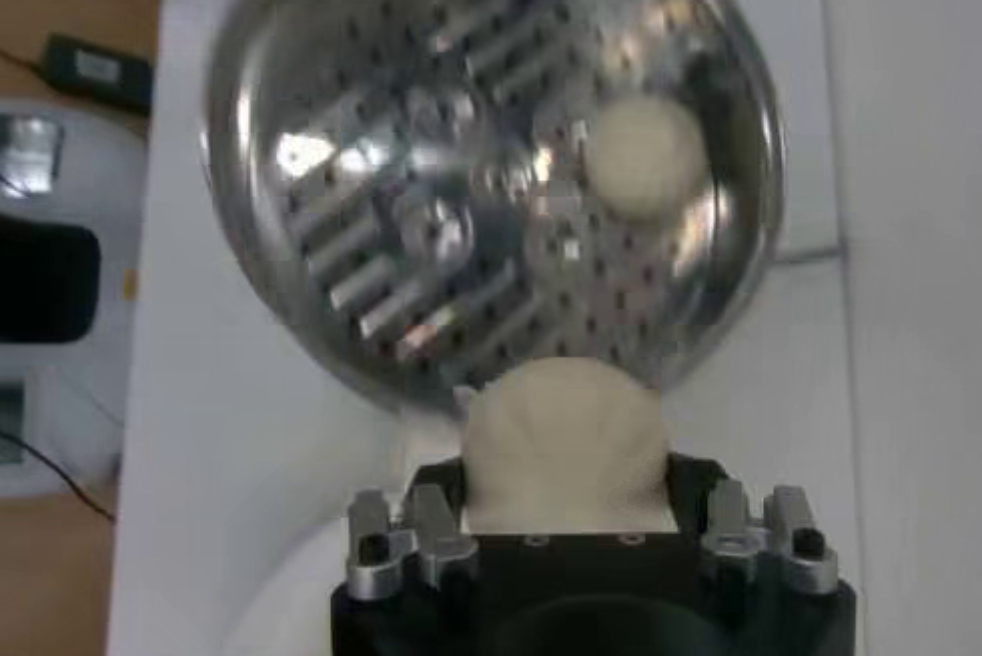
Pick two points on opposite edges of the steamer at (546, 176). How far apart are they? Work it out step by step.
Physical span ≈ 28.4 cm
Opposite edges: (209, 176), (782, 176)
Span in the image = 782 - 209 = 573 px
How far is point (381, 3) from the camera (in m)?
0.398
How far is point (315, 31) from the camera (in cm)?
38.2
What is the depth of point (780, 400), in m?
0.560
